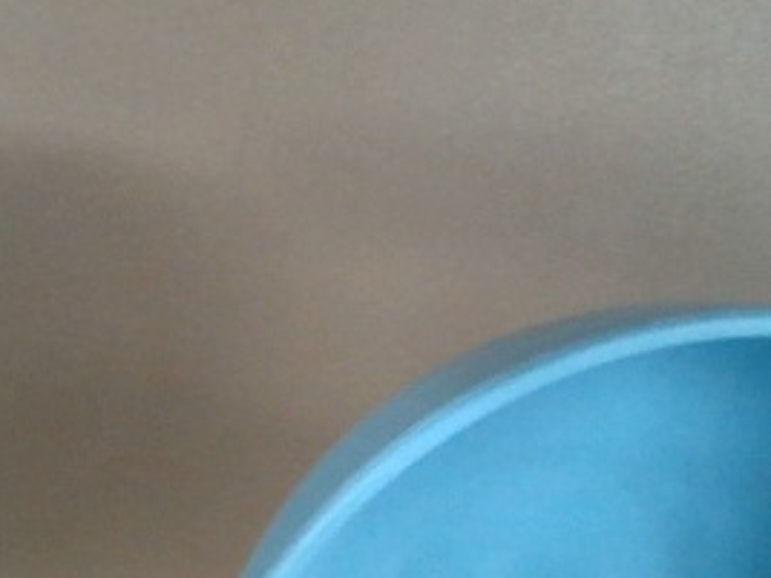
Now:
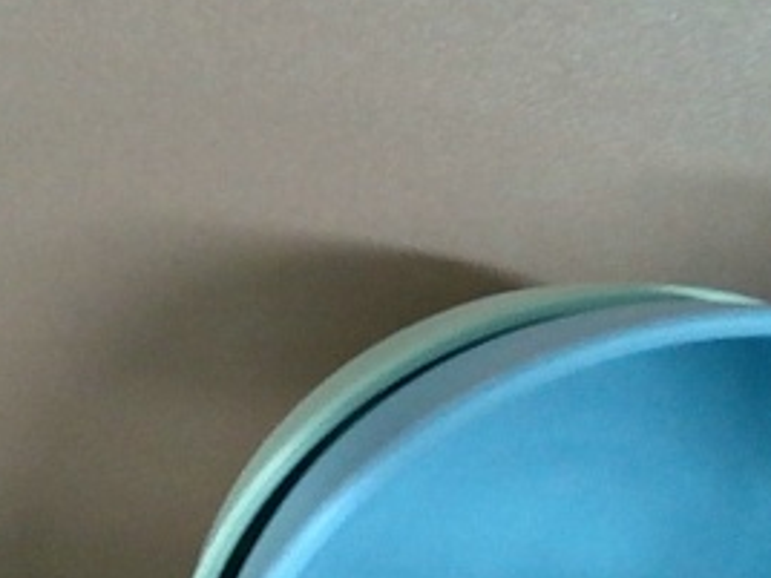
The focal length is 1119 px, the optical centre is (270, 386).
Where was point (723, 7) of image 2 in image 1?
hidden
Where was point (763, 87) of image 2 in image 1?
out of view
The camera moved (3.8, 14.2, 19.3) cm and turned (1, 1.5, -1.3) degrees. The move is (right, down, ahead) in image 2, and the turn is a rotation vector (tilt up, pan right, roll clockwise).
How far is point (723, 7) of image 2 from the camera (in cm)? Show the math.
Match in image 1: hidden, so can't triangulate
Depth ~ 19.6 cm
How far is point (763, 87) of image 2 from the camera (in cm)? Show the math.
Match in image 1: out of view, so can't triangulate
Depth ~ 20.1 cm
